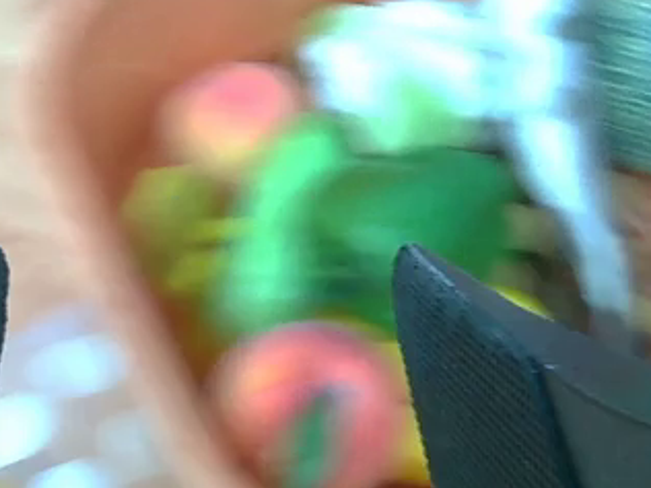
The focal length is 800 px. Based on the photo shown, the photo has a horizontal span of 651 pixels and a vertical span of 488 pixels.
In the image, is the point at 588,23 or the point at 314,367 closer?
the point at 314,367

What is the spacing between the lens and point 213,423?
0.31 metres

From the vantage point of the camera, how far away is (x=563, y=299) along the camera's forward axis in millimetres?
377

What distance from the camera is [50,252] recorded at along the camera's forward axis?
47.2 cm

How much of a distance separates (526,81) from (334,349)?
0.14 m

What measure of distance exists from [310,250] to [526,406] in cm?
25.2

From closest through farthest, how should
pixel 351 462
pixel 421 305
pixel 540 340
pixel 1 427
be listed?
pixel 540 340, pixel 421 305, pixel 351 462, pixel 1 427

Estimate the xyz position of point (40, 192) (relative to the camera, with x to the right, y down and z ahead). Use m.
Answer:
(-0.179, -0.032, 0.483)

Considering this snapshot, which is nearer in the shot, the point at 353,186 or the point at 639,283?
the point at 353,186

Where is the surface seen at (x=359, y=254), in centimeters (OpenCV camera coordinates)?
(1.2, 0.3, 31.8)

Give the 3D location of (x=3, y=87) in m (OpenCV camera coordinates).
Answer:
(-0.217, -0.105, 0.507)

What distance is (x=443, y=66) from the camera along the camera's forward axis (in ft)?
1.26

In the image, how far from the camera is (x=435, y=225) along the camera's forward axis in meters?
0.32

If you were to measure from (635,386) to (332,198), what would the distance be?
0.24 metres

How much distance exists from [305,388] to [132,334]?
0.230ft

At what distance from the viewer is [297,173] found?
0.37 m

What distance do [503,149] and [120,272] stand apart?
0.18 meters

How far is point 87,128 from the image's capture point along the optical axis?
0.37 m

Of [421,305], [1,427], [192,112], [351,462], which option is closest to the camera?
[421,305]

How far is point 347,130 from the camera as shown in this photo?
393mm

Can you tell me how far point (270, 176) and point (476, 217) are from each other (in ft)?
0.31

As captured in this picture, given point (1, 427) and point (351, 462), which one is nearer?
point (351, 462)

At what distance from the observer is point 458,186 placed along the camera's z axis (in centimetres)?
33.4
